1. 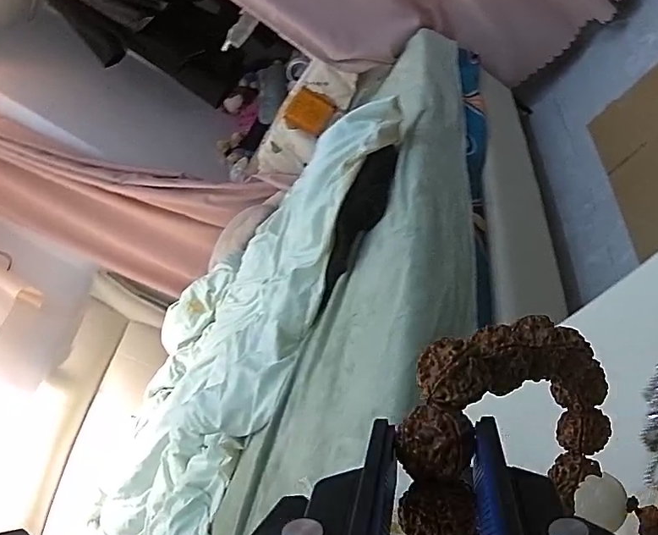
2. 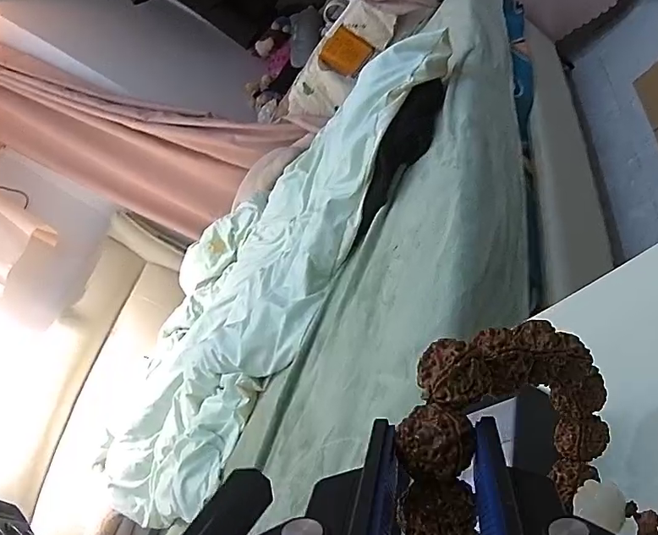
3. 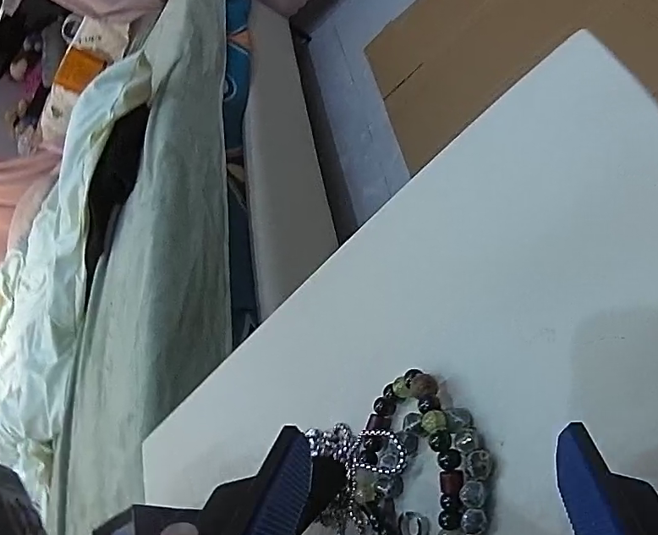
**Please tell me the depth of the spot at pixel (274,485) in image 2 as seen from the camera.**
2.1 feet

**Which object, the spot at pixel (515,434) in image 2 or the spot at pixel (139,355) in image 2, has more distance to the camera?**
The spot at pixel (139,355) in image 2

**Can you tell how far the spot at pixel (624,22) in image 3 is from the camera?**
2.2 feet

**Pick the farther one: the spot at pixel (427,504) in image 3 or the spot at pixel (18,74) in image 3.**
The spot at pixel (18,74) in image 3

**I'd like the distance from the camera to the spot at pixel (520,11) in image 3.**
2.8 feet

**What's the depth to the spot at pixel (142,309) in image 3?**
1.8 feet

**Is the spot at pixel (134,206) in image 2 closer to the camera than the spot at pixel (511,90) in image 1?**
No

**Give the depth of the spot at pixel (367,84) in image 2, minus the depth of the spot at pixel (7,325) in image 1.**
-4.4 feet

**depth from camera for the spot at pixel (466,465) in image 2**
0.4 feet

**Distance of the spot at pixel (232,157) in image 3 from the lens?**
2.9 feet

